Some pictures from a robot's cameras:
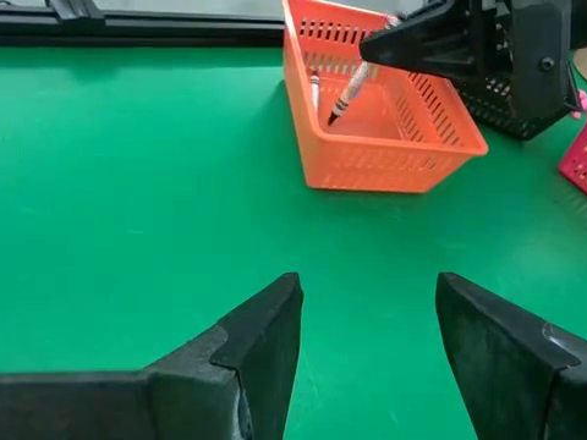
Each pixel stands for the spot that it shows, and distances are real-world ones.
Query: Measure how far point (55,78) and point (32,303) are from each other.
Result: Approximately 15.8 cm.
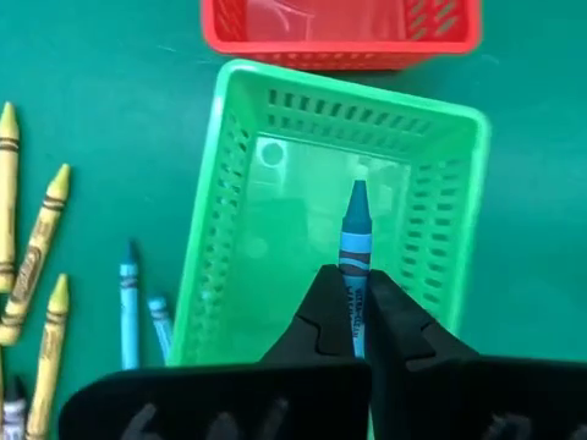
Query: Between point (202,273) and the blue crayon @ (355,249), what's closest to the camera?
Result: The blue crayon @ (355,249) is closer.
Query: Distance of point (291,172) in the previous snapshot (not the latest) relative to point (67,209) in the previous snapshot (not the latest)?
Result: ~12.8 cm
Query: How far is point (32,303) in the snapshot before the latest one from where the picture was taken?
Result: It's 18.2 cm away.
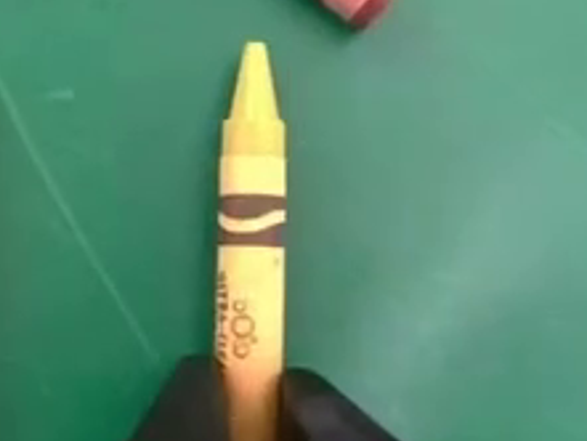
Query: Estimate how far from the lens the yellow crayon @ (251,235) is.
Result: Roughly 10.7 cm.
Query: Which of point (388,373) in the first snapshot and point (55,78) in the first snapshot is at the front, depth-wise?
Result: Point (388,373) in the first snapshot is the nearer one.
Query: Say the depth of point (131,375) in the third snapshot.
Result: Looks like 11.1 cm.
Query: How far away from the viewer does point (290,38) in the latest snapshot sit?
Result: Its depth is about 11.7 cm.
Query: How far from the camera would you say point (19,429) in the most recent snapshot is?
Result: It's 10.8 cm away.
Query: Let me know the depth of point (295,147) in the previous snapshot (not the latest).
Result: Maybe 20.9 cm.
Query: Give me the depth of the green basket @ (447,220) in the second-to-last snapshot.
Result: Approximately 17.0 cm.
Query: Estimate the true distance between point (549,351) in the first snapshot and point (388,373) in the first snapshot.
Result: Straight line: 15.1 cm.
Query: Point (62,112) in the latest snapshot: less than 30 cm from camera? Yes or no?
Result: yes
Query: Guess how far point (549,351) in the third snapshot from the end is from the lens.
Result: Around 5.9 cm.
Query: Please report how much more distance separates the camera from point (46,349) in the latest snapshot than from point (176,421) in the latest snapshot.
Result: About 2.4 cm further away.
